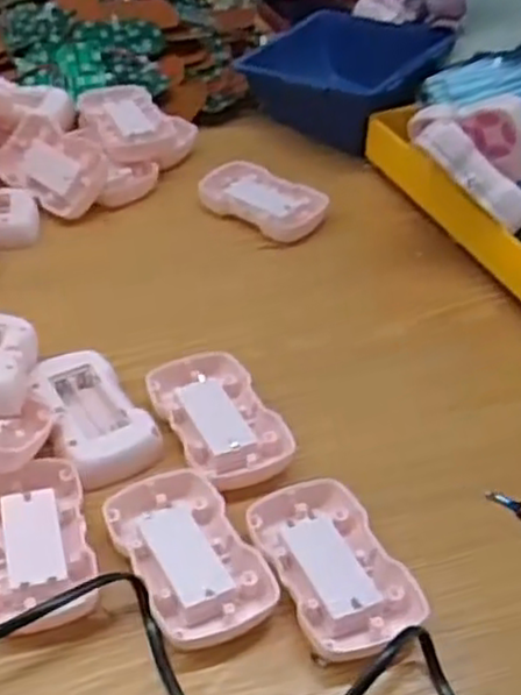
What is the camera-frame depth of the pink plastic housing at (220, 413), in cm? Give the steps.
Edge pixels: (183, 357), (261, 483)
Physical size across the line of sight ≈ 7.9 cm
Size in pixels = √((261 - 183)² + (483 - 357)²) = 148 px
Focal length ≈ 820 px
Depth = focal length · physical size / size in pixels = 820 · 7.9 / 148 = 43.8 cm
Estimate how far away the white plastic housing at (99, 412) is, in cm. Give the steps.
Edge pixels: (46, 359), (135, 475)
Physical size across the line of sight ≈ 7.7 cm
Size in pixels = √((135 - 46)² + (475 - 359)²) = 146 px
Depth = focal length · physical size / size in pixels = 820 · 7.7 / 146 = 43.2 cm
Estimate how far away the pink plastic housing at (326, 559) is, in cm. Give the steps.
Edge pixels: (291, 485), (381, 650)
Physical size across the line of sight ≈ 8.7 cm
Size in pixels = √((381 - 291)² + (650 - 485)²) = 188 px
Depth = focal length · physical size / size in pixels = 820 · 8.7 / 188 = 37.9 cm
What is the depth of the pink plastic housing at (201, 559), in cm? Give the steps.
Edge pixels: (146, 478), (238, 637)
Physical size across the line of sight ≈ 8.5 cm
Size in pixels = √((238 - 146)² + (637 - 478)²) = 184 px
Depth = focal length · physical size / size in pixels = 820 · 8.5 / 184 = 37.9 cm
